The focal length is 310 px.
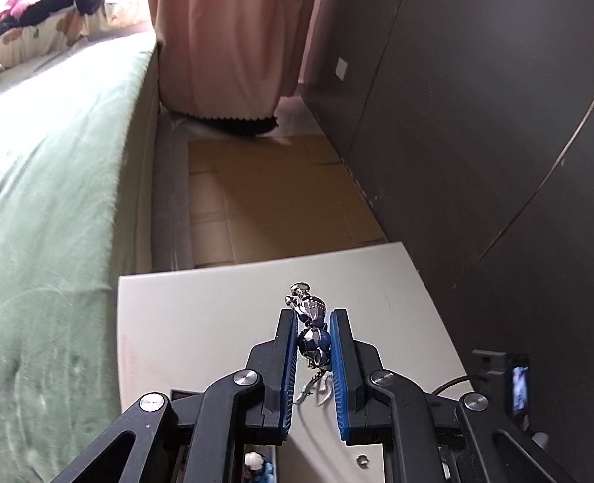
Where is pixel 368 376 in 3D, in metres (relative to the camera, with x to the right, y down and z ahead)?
(0.020, 0.038, 0.078)

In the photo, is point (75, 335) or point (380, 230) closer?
point (75, 335)

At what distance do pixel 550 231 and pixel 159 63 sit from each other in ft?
4.773

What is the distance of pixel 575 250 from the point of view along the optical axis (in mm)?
414

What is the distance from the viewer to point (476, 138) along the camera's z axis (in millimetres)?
626

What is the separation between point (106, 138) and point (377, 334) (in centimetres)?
64.8

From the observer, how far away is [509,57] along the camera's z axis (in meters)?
0.468

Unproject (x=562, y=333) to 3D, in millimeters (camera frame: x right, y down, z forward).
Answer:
(557, 197, 441)

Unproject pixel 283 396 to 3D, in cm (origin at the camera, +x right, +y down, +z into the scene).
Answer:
(-0.4, 4.1, 7.4)

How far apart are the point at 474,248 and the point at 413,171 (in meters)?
0.319

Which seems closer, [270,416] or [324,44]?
[270,416]

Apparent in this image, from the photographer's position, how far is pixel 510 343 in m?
0.583

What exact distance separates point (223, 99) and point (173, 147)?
0.980 feet

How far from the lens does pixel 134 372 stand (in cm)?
29.1

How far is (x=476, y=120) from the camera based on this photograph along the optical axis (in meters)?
0.613

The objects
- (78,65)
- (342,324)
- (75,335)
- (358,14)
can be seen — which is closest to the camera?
(342,324)

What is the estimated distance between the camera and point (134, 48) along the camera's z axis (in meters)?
0.897

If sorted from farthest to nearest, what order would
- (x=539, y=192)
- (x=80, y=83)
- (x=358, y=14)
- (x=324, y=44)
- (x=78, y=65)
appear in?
1. (x=324, y=44)
2. (x=358, y=14)
3. (x=78, y=65)
4. (x=80, y=83)
5. (x=539, y=192)

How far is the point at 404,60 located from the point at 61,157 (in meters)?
0.981

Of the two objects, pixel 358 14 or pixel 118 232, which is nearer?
pixel 118 232

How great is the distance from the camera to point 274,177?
3.849 ft

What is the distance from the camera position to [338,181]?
1.221m

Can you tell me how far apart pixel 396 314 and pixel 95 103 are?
2.831 ft
